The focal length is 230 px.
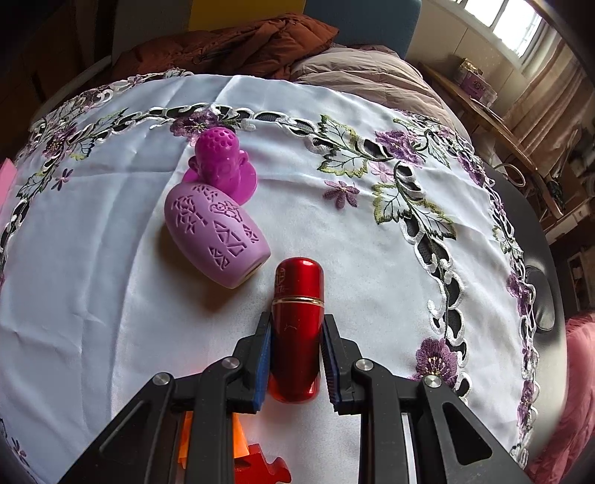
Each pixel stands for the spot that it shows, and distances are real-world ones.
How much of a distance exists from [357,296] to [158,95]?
314 mm

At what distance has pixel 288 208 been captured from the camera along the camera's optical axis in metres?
0.154

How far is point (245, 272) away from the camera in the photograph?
111 mm

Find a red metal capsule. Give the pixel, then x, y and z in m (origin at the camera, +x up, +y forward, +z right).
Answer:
(298, 328), at (-0.031, 0.100, 0.001)

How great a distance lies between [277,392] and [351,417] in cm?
4.7

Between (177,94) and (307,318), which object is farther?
(177,94)

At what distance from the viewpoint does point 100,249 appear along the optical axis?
0.369 ft

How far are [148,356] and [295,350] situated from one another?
80 mm

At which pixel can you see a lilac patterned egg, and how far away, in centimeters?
(216, 238), 10.9 centimeters

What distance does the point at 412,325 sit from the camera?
13.5 centimetres

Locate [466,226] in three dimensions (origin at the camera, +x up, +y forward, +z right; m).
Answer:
(0.035, 0.186, 0.176)

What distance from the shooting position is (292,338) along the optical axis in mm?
100

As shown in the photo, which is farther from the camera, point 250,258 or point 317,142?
point 317,142

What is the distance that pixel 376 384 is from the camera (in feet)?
0.212

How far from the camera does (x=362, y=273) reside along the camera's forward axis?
14.4cm

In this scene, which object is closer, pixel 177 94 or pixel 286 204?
pixel 286 204

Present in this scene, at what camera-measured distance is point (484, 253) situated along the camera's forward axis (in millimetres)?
180

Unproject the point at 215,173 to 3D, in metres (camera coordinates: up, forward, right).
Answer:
(0.054, 0.128, -0.050)

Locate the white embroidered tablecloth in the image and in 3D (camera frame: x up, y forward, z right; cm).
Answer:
[112, 298], at (-2.3, 10.3, -11.1)

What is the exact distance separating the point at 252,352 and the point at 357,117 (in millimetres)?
264
